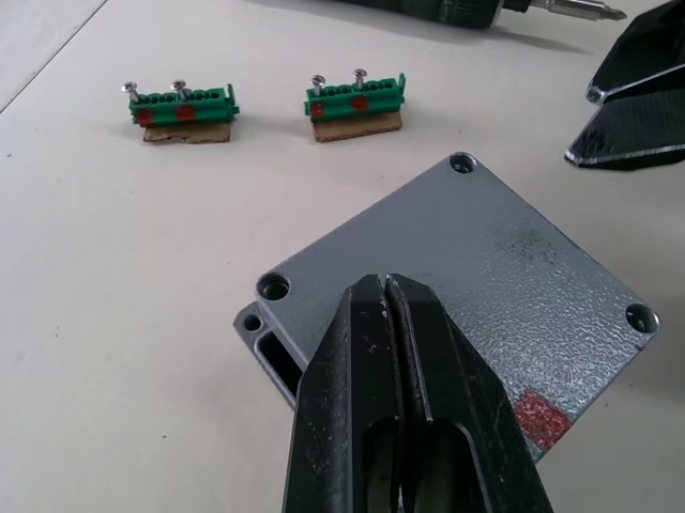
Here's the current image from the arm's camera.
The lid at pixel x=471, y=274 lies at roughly 11 centimeters from the camera.
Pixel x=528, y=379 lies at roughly 10 centimeters from the camera.
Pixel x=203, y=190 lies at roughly 19 centimeters from the camera.
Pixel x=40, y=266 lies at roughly 17 centimeters from the camera.
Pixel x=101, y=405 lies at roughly 15 centimeters from the camera.
